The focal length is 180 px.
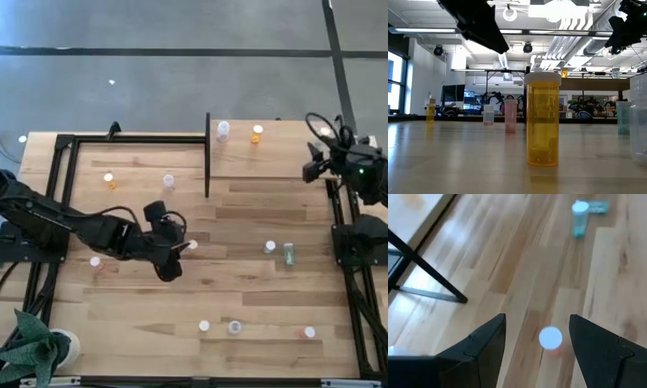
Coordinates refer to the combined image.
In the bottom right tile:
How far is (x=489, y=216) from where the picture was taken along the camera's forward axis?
1.454ft

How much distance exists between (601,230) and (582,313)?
0.571 feet

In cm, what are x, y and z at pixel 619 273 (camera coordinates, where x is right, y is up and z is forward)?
(16.5, 2.8, 27.5)

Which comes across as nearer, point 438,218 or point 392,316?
point 392,316

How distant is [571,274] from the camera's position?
0.298 m

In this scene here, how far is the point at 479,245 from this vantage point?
1.307 ft

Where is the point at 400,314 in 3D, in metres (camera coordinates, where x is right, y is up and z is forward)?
(-0.236, -0.047, 0.360)

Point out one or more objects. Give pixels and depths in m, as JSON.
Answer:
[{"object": "pink bottle", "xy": [550, 339], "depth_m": 0.194}]

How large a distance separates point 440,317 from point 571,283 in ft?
0.803

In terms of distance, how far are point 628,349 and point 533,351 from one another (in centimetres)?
20.4

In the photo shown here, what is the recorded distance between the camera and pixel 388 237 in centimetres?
19.0

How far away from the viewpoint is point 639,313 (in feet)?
0.779

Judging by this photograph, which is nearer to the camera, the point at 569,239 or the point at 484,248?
the point at 569,239

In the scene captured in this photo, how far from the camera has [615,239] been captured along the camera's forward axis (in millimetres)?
309

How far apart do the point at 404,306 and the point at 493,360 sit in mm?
365

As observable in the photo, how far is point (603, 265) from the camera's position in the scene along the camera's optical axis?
290 mm

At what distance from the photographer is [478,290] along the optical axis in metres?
0.336

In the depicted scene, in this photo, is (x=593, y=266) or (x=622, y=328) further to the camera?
(x=593, y=266)
